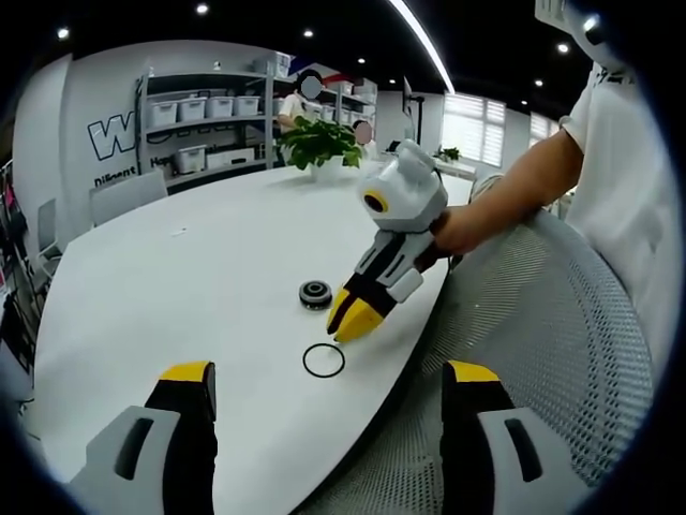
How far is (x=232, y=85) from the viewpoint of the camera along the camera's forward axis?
1.950 meters

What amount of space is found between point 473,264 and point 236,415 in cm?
37.7

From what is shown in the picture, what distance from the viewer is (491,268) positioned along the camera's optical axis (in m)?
0.263

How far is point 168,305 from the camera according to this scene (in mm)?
267

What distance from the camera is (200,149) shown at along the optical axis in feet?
6.025

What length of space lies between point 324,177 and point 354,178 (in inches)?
8.42

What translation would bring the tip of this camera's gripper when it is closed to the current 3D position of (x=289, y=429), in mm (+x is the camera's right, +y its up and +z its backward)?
(-44, -87, -37)

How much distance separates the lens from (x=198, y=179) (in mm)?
2194

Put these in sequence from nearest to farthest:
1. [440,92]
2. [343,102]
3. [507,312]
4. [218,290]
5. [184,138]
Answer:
1. [507,312]
2. [218,290]
3. [184,138]
4. [343,102]
5. [440,92]

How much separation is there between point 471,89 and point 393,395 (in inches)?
238.09

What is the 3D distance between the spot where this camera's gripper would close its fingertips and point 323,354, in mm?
121

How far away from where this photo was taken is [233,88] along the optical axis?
206.9 centimetres

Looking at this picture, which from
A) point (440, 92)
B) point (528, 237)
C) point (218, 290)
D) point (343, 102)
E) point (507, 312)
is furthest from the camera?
point (440, 92)

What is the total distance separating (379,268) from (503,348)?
0.154m

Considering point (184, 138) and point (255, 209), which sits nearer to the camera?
point (255, 209)

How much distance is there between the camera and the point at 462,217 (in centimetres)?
21.6

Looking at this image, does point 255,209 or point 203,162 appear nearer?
point 255,209

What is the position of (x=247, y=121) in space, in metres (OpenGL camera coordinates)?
(-1.066, 1.644, -2.165)

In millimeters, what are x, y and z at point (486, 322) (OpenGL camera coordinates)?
(165, -68, -205)

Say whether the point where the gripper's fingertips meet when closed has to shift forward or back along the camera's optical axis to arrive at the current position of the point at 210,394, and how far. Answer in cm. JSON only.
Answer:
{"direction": "back", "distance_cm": 3.8}

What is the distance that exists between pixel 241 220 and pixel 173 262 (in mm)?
228

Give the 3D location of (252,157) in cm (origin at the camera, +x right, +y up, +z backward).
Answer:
(-104.4, 127.6, -245.0)

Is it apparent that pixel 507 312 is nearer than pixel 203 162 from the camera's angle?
Yes

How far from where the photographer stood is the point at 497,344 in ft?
0.540

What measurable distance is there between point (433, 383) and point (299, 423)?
13.8cm

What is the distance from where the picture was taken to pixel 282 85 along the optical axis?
2.276 meters

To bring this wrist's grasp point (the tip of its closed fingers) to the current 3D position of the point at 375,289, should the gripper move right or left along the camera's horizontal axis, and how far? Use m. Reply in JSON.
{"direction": "right", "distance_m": 0.031}
